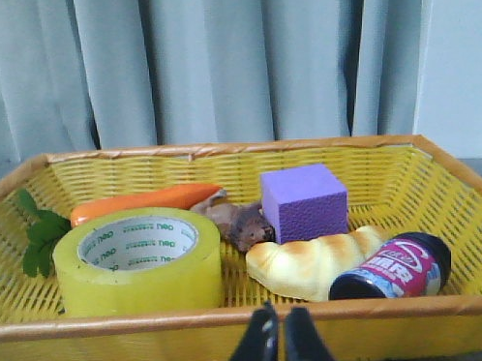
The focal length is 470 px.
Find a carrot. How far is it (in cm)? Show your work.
Location: (181, 195)
Edge pixels: (71, 214), (217, 191)
Apparent size = √((217 − 71)² + (214 − 191)²) = 148 px
True size ≈ 13.2 cm
Distance = focal length × true size / apparent size = 470 × 13.2 / 148 = 41.9 cm
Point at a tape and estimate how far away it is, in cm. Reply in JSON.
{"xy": [142, 260], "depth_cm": 37.9}
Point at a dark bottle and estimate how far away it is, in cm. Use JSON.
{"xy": [411, 265], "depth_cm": 30.0}
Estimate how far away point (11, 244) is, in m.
0.375
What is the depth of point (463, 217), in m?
0.369
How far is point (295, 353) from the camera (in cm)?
8.9
